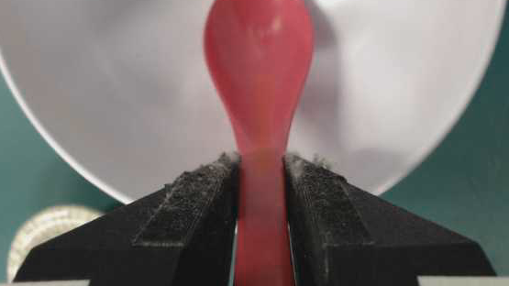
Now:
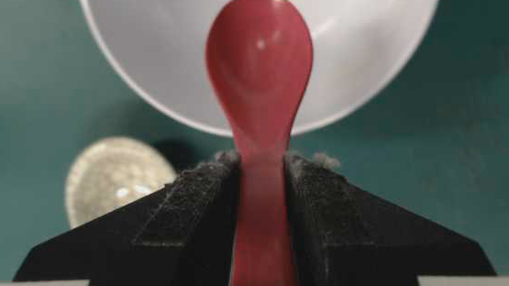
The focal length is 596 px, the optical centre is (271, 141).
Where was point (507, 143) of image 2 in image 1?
out of view
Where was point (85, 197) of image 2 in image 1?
hidden
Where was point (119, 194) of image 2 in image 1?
hidden
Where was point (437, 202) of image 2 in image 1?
hidden
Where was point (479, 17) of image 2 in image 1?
out of view
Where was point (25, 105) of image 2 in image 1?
out of view
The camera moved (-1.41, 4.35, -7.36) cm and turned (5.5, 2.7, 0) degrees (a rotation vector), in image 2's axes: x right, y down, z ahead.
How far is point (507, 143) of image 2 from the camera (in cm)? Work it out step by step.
Same point in image 1: out of view, so can't triangulate
Estimated depth ≈ 30.2 cm
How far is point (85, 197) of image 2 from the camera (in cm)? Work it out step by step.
Same point in image 1: hidden, so can't triangulate
Estimated depth ≈ 31.4 cm
